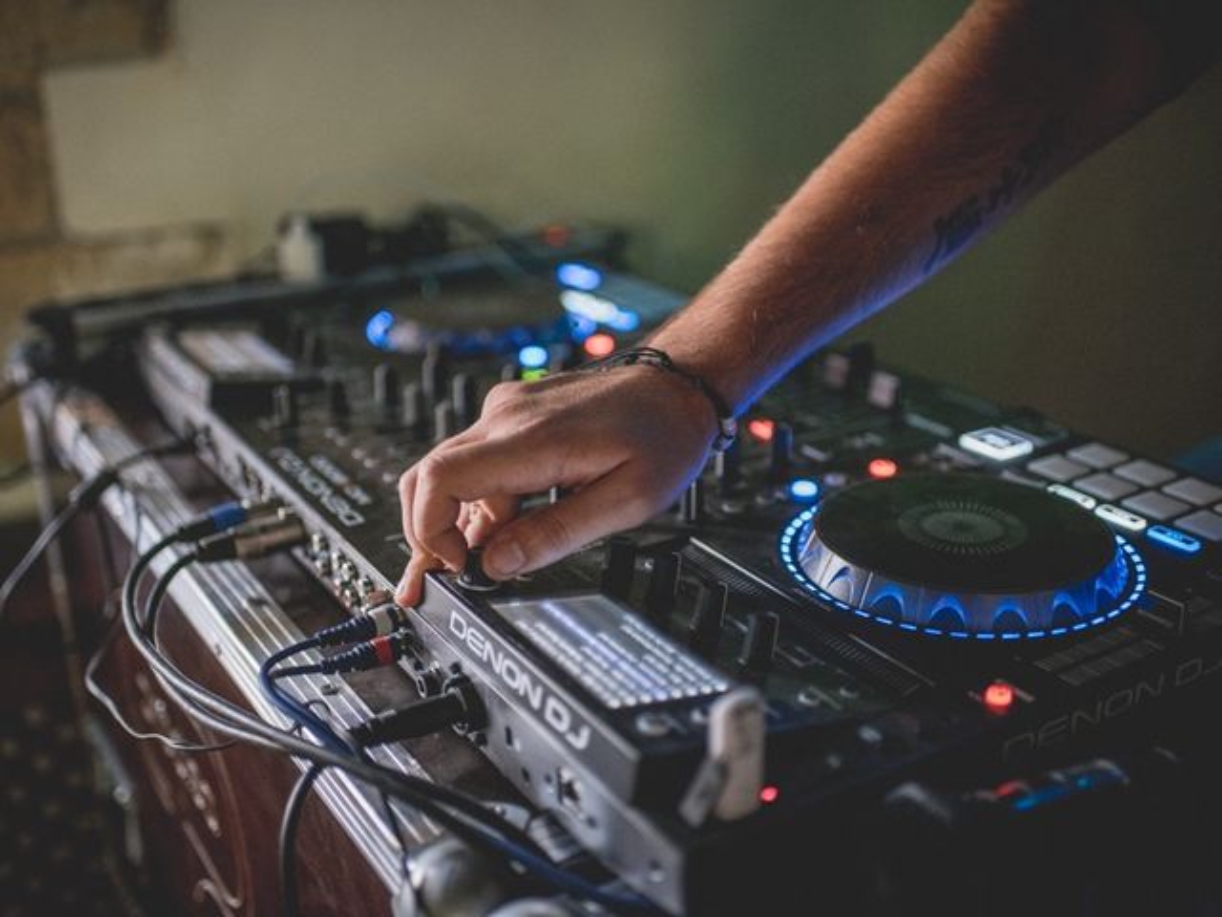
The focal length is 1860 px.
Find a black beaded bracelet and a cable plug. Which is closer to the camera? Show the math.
Black beaded bracelet: at (690, 377), depth ≈ 87.4 cm
Cable plug: at (426, 715), depth ≈ 79.0 cm
Comparison: 79.0 < 87.4
Closer: cable plug
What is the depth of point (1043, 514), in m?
0.86
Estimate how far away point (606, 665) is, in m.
0.75
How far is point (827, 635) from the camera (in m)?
0.81
